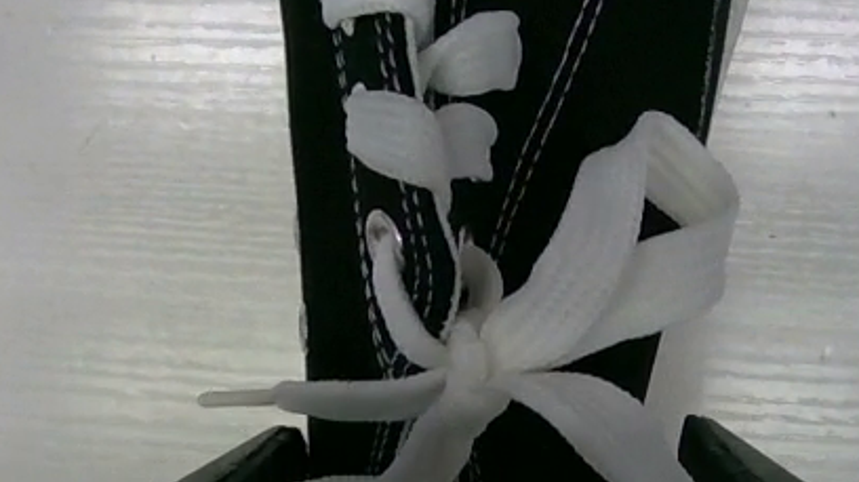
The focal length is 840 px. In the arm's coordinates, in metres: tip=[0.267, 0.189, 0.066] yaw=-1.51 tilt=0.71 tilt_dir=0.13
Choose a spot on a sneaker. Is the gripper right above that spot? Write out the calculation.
Sneaker: pixel (508, 3)
Where the gripper would land: (490, 443)
Gap right in the image ≈ 0.005 m
Gap up in the image ≈ 0.076 m
Image right, in the arm's axes = (cos(yaw), sin(yaw)) = (cos(-1.51), sin(-1.51)) = (0.061, -0.998)
Image up, in the arm's axes = (-sin(yaw), cos(yaw)) = (0.998, 0.061)
Move = gap right × image right + gap up × image up = 0.005 × (0.061, -0.998) + 0.076 × (0.998, 0.061) = (0.076, 0.000) m
Goal = tip + move = (0.267, 0.189) + (0.076, 0.000) = (0.343, 0.189) m
Distance to move = √(0.076² + 0.000²) = 0.076 m
Lined up (within 0.02 m)? 0.076 ≥ 0.02, so no
